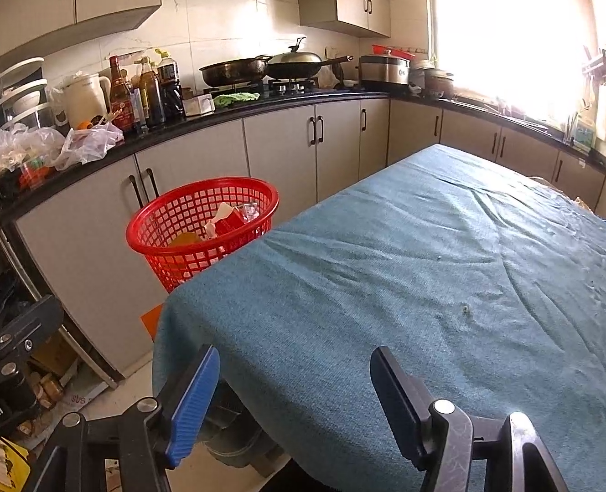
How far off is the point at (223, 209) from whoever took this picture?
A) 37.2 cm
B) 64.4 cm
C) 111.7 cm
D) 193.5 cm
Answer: A
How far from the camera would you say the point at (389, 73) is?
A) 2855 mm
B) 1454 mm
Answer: B
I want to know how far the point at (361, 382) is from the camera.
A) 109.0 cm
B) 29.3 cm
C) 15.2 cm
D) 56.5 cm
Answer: C
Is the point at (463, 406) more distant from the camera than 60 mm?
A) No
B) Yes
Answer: B
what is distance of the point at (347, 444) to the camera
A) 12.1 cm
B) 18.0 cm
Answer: A
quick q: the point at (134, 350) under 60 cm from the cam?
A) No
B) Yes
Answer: A
